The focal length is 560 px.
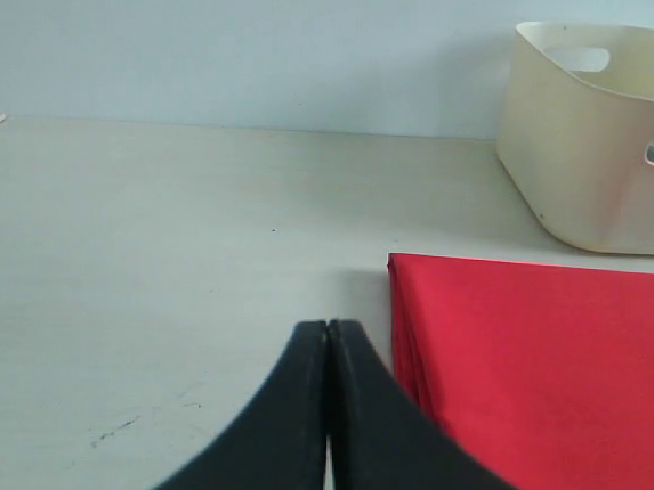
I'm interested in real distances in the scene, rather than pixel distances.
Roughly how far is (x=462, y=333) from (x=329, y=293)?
0.363 feet

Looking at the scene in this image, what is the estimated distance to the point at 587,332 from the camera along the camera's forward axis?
0.366 metres

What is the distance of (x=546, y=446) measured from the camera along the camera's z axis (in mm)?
293

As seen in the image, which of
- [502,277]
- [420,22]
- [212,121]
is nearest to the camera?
[502,277]

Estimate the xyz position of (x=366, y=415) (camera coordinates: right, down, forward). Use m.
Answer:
(0.006, 0.024, 0.081)

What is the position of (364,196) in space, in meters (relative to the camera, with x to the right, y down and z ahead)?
(0.037, -0.048, 0.551)

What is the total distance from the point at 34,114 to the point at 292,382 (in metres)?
0.685

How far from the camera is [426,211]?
21.05 inches

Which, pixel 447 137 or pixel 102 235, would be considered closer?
pixel 102 235

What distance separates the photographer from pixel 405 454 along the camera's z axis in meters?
0.072

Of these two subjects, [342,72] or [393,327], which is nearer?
[393,327]

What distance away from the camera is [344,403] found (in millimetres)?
88

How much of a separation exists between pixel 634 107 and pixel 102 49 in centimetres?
52.8

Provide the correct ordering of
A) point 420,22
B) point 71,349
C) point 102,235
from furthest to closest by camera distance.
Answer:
point 420,22 → point 102,235 → point 71,349

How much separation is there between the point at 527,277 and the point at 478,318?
7.0 cm

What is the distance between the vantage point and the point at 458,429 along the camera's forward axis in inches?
11.60

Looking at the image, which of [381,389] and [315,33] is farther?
[315,33]

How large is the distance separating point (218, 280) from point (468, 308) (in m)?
0.185

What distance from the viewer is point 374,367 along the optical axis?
0.313 feet

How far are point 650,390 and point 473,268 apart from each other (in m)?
0.135

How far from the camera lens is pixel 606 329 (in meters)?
0.369

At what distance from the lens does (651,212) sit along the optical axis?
17.94 inches

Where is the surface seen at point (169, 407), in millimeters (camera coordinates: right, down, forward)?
(-91, 94, 334)
